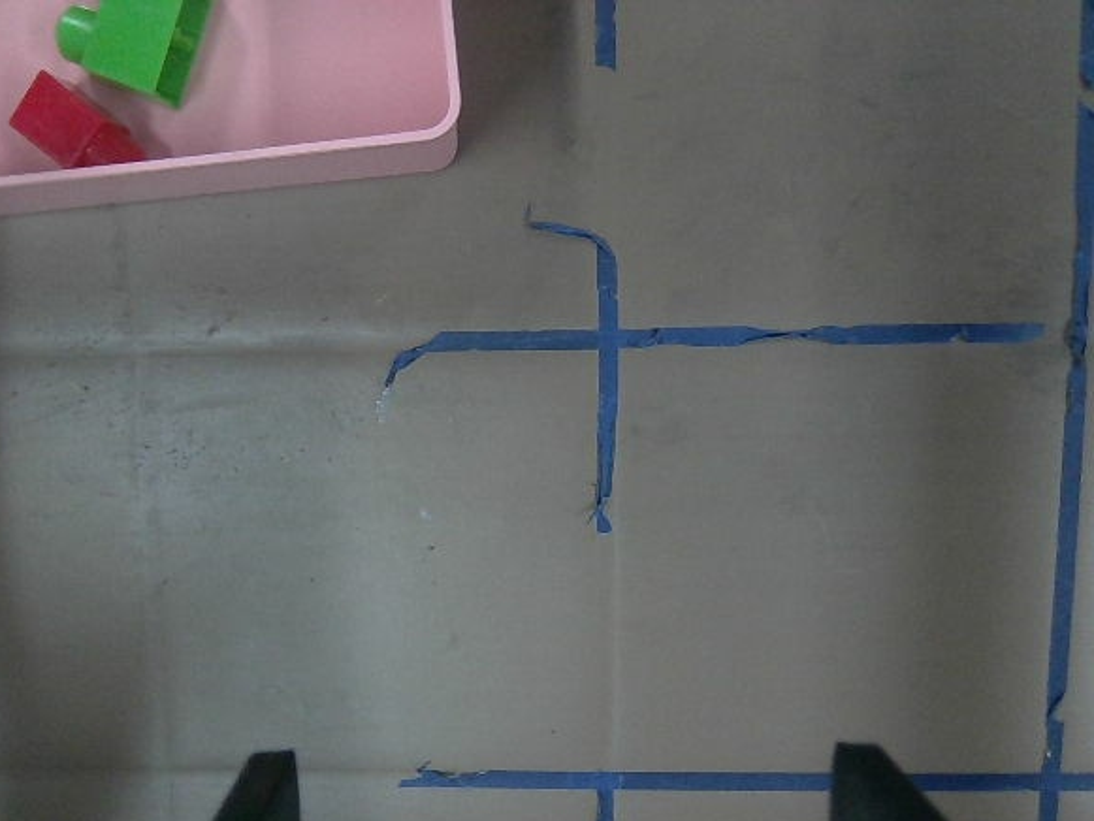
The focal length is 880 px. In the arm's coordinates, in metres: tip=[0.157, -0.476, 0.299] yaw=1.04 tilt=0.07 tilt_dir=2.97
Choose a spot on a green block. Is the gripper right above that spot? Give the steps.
Green block: pixel (138, 46)
Going straight down, the gripper lands at: (535, 536)
Gap right in the image ≈ -0.182 m
Gap up in the image ≈ 0.242 m
Image right, in the arm's axes = (cos(yaw), sin(yaw)) = (cos(1.04), sin(1.04)) = (0.506, 0.862)
Image up, in the arm's axes = (-sin(yaw), cos(yaw)) = (-0.862, 0.506)
Move = gap right × image right + gap up × image up = -0.182 × (0.506, 0.862) + 0.242 × (-0.862, 0.506) = (-0.301, -0.034) m
Target = tip + move = (0.157, -0.476) + (-0.301, -0.034) = (-0.144, -0.510) m
Distance to move = √((-0.301)² + (-0.034)²) = 0.303 m
Lined up (within 0.02 m)? 0.303 ≥ 0.02, so no
